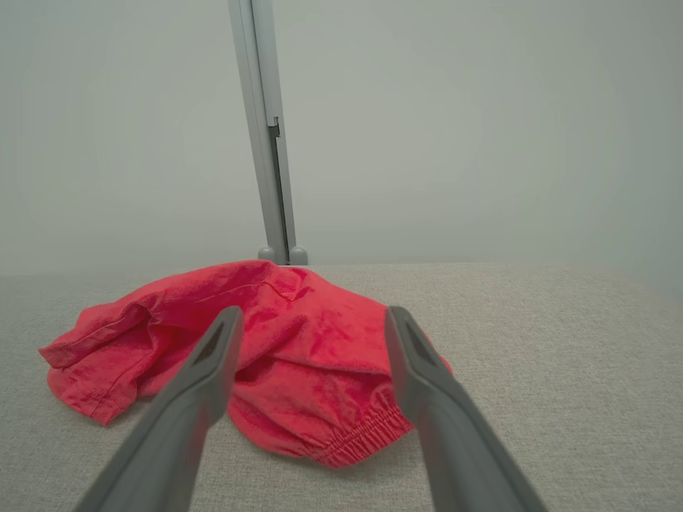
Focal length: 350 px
What's the z-distance of the spot at pixel <494, 257> from the camera? 0.778m.
Depth to the spot at pixel <203, 314>, please. 0.231m.
From the camera, how far is the spot at pixel <477, 337>? 0.318m.
The spot at pixel <598, 195> vs the spot at pixel <415, 335>: is the first one nearer the camera? Nope.
i need the depth for the spot at pixel <372, 198> 0.724m.
Quick one: depth of the spot at pixel <603, 437>? 0.231m.
